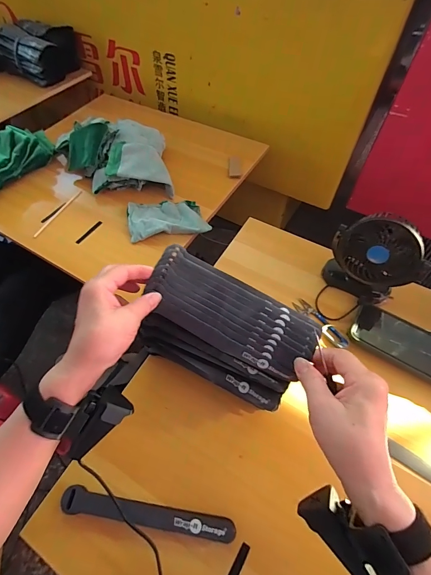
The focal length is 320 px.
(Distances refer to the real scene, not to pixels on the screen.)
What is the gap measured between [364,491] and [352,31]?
0.819 m

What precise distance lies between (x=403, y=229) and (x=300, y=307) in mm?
184

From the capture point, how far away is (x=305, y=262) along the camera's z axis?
1.961 ft

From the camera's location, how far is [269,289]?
57.5 cm

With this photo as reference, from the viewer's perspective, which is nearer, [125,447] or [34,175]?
[125,447]

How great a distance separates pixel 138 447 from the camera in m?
0.421

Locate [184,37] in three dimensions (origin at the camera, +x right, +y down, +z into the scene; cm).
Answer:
(-8.7, -66.7, 83.1)

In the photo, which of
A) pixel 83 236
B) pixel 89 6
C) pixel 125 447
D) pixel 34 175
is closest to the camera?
pixel 125 447

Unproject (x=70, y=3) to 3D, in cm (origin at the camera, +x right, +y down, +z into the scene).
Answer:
(-45.5, -88.9, 94.3)

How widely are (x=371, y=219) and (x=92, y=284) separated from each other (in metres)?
0.391

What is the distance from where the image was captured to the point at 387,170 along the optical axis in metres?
0.864

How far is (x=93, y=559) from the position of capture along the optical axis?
0.362 metres

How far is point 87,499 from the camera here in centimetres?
38.4

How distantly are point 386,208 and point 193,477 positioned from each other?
85.1cm

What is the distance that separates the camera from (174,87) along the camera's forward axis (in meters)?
0.959

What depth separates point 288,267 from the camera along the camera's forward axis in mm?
597

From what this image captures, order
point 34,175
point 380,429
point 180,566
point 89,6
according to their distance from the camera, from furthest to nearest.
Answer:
point 89,6, point 34,175, point 180,566, point 380,429

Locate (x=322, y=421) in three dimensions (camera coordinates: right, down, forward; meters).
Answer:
(0.092, 0.116, 0.293)

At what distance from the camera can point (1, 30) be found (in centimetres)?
93.3

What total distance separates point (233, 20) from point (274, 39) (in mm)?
110

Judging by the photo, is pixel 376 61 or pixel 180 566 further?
pixel 376 61

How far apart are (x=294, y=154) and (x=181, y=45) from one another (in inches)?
17.10

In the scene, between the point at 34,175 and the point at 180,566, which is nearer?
the point at 180,566
